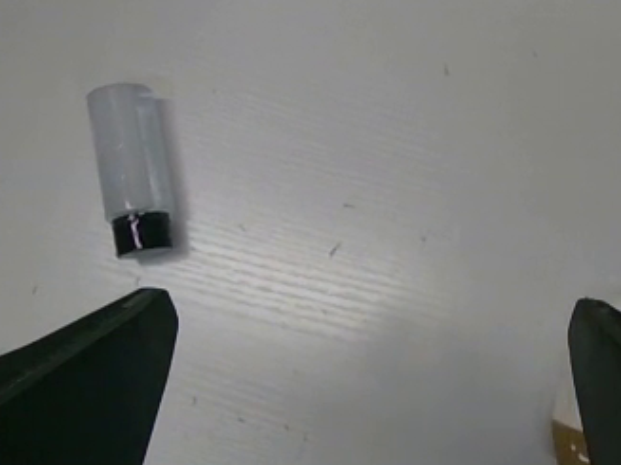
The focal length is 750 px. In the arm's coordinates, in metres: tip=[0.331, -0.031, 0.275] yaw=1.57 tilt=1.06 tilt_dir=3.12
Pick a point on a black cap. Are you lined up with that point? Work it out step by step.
Black cap: pixel (145, 230)
Where the gripper would land if it went straight down: (365, 344)
Offset right in the picture ~ -0.116 m
Offset up in the picture ~ 0.056 m
Picture right, in the arm's axes = (cos(yaw), sin(yaw)) = (cos(1.57), sin(1.57)) = (0.001, 1.000)
Picture up, in the arm's axes = (-sin(yaw), cos(yaw)) = (-1.000, 0.001)
Move = offset right * picture right + offset up * picture up = -0.116 * (0.001, 1.000) + 0.056 * (-1.000, 0.001) = (-0.056, -0.116) m
New position = tip + move = (0.331, -0.031) + (-0.056, -0.116) = (0.275, -0.147) m
Distance to move = sqrt((-0.056)**2 + (-0.116)**2) = 0.129 m
Lined up (within 0.02 m)? 0.129 >= 0.02, so no
